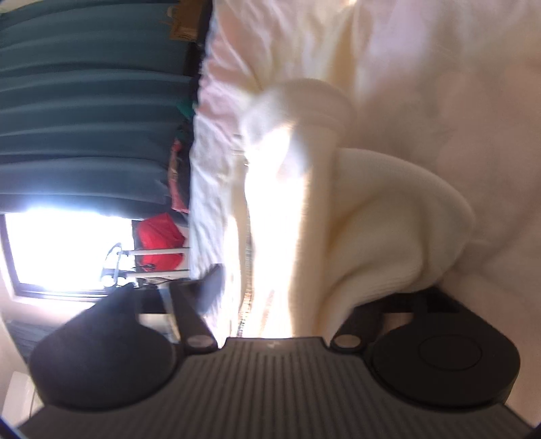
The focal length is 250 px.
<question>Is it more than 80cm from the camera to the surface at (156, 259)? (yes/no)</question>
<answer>Yes</answer>
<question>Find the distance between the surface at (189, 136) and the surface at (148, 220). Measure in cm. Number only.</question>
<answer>51</answer>
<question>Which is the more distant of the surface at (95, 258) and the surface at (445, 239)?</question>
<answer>surface at (95, 258)</answer>
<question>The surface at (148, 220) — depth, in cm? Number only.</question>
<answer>122</answer>
